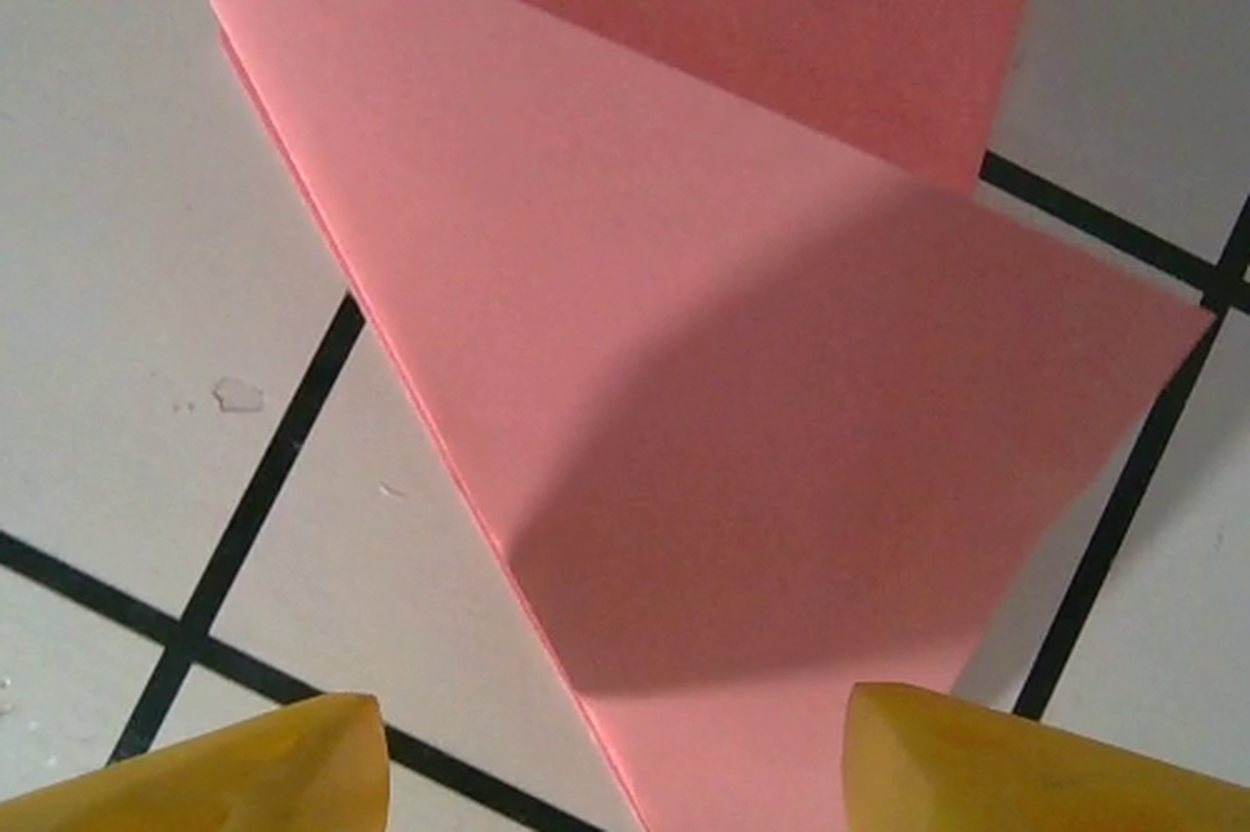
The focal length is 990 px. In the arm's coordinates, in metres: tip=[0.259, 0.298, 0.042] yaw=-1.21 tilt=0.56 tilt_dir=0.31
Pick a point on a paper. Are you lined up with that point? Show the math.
Paper: at (766, 401)
Where the gripper would land: (602, 677)
Gap right in the image ≈ 0.021 m
Gap up in the image ≈ 0.034 m
Image right, in the arm's axes = (cos(yaw), sin(yaw)) = (cos(-1.21), sin(-1.21)) = (0.353, -0.936)
Image up, in the arm's axes = (-sin(yaw), cos(yaw)) = (0.936, 0.353)
Move = gap right * image right + gap up * image up = 0.021 * (0.353, -0.936) + 0.034 * (0.936, 0.353) = (0.039, -0.008) m
New position = tip + move = (0.259, 0.298) + (0.039, -0.008) = (0.298, 0.290) m
Length of the move = sqrt(0.039^2 + (-0.008)^2) = 0.040 m
Lined up (within 0.02 m)? 0.040 >= 0.02, so no
